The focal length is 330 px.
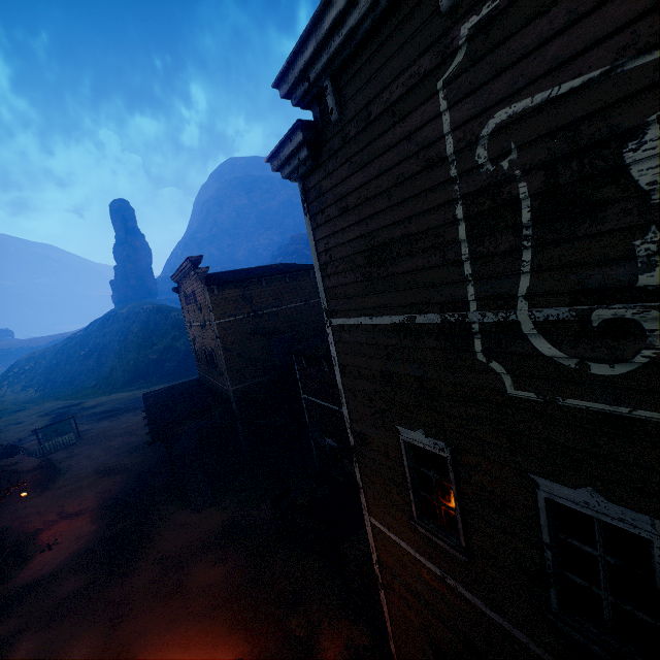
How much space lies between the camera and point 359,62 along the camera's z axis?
161 inches

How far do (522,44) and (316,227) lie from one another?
11.9 feet

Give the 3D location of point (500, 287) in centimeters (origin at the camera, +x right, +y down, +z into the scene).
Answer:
(168, -42, 325)

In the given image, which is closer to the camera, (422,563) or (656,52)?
(656,52)

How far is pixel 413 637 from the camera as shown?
6.27 metres

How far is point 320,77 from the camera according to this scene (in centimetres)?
459

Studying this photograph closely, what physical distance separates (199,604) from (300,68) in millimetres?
15140

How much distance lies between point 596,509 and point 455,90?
4.09 meters

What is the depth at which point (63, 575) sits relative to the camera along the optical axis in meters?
13.9

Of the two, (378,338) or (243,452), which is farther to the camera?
(243,452)

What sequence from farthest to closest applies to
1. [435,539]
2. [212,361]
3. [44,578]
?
[212,361] > [44,578] > [435,539]

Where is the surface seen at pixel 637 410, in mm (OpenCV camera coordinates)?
(2381, 626, 2553)

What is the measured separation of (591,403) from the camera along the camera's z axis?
111 inches

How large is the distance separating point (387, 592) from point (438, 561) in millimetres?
2472

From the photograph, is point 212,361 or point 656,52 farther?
point 212,361

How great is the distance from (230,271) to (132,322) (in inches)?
2390

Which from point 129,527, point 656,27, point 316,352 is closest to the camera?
point 656,27

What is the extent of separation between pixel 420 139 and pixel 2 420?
69.1 meters

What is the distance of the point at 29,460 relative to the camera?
24.1m

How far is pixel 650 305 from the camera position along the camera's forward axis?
235cm

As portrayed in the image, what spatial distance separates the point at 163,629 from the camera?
418 inches

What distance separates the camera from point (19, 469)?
23.1 metres

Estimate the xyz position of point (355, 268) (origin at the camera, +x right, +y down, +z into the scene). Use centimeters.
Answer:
(39, -95, 512)
